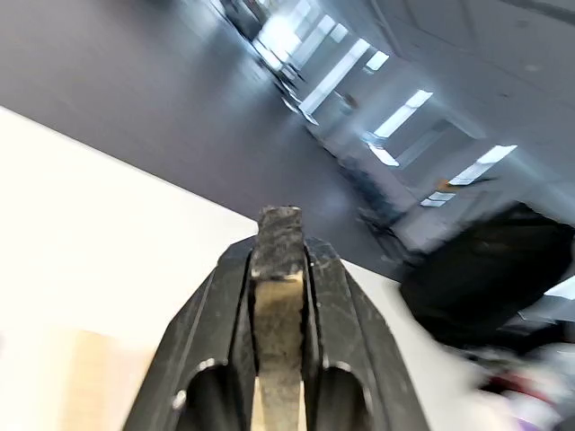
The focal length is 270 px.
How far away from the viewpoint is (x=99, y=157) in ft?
1.107

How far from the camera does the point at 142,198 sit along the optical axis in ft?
1.150

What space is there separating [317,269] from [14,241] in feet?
0.910

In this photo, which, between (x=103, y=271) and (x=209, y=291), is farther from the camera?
(x=103, y=271)

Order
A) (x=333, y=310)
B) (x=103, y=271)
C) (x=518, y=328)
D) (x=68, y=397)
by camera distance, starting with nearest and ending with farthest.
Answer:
(x=333, y=310)
(x=68, y=397)
(x=103, y=271)
(x=518, y=328)

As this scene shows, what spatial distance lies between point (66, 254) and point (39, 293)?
0.043 metres

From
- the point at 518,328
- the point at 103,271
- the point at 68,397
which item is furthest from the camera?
the point at 518,328

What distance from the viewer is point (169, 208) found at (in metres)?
0.375

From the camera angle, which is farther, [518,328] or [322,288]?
[518,328]

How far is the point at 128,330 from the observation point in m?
0.242

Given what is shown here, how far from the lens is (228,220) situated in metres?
0.458

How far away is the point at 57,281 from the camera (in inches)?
8.90

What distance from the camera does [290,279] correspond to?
2.44 inches

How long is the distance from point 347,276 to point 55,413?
225mm

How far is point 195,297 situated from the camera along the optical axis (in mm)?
65

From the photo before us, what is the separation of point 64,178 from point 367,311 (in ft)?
1.145

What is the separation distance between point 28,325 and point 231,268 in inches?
8.73

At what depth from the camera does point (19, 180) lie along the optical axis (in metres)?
0.252

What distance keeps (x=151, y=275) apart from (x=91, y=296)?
0.061 m

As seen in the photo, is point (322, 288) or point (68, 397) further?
point (68, 397)

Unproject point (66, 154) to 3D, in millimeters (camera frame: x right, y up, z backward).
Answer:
(-250, 84, -306)

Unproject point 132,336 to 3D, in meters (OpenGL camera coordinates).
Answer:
(-0.138, -0.094, -0.241)

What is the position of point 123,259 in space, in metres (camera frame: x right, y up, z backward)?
(-0.170, -0.031, -0.282)
